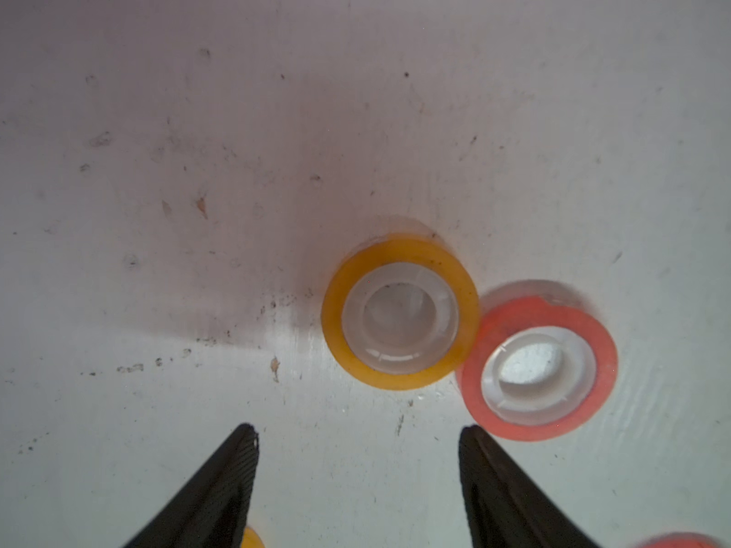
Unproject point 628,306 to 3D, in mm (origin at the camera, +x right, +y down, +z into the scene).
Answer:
(93, 11, 111)

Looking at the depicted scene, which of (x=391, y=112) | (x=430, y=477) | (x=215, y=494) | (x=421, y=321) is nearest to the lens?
(x=215, y=494)

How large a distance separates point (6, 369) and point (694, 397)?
27.8cm

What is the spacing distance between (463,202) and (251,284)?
0.078m

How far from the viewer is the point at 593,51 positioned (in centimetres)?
8.6

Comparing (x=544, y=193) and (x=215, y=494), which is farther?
(x=544, y=193)

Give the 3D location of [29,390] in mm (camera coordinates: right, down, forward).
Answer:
(-144, 47, 127)

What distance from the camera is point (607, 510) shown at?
144 mm

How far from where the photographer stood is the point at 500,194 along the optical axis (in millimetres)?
99

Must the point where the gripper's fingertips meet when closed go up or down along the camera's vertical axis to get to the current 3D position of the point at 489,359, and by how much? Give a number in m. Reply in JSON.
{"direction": "up", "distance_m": 0.020}

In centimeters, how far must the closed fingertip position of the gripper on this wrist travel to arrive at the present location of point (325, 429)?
4.0

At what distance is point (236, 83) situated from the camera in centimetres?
8.9

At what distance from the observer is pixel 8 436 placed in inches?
5.33

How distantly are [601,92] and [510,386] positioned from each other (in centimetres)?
9.7

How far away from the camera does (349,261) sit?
10.6 cm

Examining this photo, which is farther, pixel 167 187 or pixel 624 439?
pixel 624 439

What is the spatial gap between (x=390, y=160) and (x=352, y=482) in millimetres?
131

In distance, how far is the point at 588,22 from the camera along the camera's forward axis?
84 millimetres

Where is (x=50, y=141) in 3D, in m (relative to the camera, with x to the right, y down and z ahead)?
(-0.102, -0.040, 0.095)

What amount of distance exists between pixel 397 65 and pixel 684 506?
21.0 centimetres

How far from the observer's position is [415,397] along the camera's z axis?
12.6 centimetres

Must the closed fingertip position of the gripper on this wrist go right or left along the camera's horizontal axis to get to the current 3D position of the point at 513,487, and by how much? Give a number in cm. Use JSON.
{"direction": "right", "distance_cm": 3.6}

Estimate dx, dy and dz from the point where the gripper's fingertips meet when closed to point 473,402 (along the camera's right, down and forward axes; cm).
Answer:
(4.5, -0.3, 2.5)

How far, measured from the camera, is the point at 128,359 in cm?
12.1

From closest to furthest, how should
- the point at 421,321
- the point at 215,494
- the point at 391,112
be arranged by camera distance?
the point at 215,494
the point at 391,112
the point at 421,321

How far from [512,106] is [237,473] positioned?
0.123m
